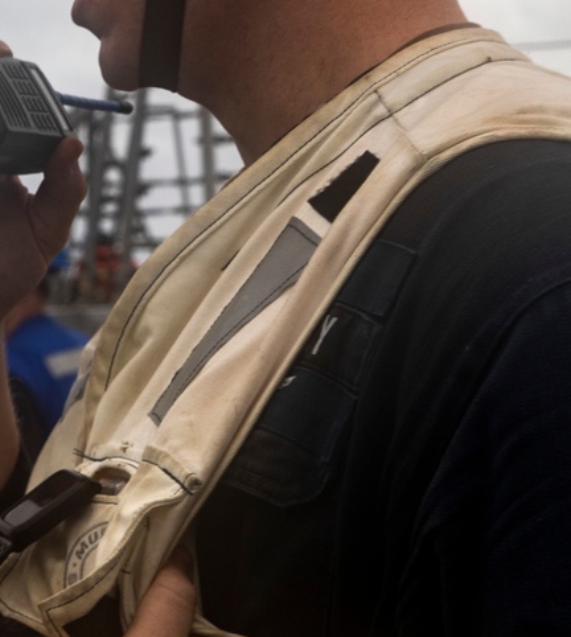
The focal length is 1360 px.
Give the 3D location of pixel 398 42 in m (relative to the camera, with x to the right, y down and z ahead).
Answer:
(0.13, -0.33, 1.59)

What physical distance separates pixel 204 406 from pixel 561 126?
16.9 inches

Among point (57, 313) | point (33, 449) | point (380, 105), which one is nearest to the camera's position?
point (380, 105)

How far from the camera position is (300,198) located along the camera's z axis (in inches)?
56.0

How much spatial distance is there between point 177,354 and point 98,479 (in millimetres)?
151

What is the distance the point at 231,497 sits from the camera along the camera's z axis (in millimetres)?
1283

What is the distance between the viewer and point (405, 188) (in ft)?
4.22

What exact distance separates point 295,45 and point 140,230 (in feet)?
27.7

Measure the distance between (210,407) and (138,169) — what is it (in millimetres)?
8695

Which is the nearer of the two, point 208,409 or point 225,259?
point 208,409

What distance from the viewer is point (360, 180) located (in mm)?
1353

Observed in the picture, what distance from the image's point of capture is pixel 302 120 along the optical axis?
1615 millimetres

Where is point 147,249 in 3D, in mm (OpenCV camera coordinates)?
(-1025, -519, 10127)

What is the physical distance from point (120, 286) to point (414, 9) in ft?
27.4

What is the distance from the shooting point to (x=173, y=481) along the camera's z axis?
4.15 ft

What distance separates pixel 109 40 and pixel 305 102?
10.6 inches

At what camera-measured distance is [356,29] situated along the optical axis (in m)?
1.60

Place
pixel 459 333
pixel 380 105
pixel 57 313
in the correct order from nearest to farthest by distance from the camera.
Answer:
pixel 459 333 < pixel 380 105 < pixel 57 313

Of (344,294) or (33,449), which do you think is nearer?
(344,294)

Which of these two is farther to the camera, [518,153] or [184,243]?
[184,243]

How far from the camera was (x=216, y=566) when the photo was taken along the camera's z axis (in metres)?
1.31

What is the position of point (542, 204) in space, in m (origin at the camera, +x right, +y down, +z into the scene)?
(0.22, -0.10, 1.17)

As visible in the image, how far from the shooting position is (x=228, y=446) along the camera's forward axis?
4.14 ft
